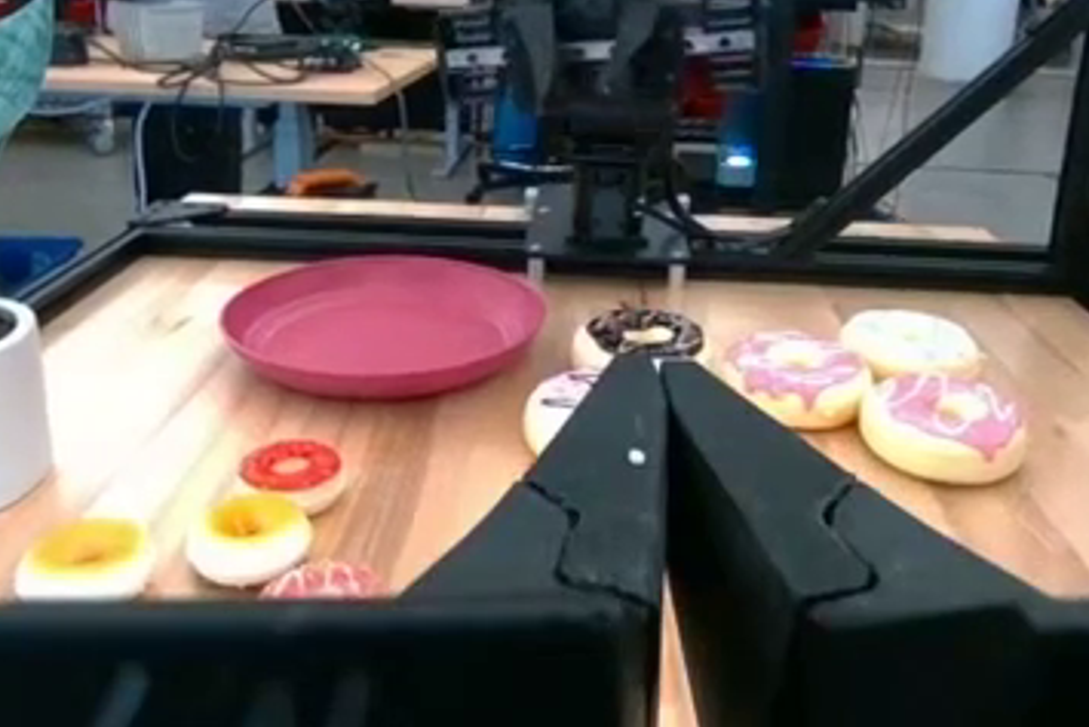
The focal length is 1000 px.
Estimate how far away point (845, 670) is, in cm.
5.3
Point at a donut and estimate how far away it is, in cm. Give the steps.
Location: (940, 424)
Edge pixels: (864, 416), (1024, 443)
Size in pixels = sqrt((1024 - 864)**2 + (443 - 416)**2) = 162 px
Physical size ~ 7.6 cm
Depth = focal length * physical size / size in pixels = 1000 * 7.6 / 162 = 46.9 cm
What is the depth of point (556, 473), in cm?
7.7
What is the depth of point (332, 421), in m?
0.527
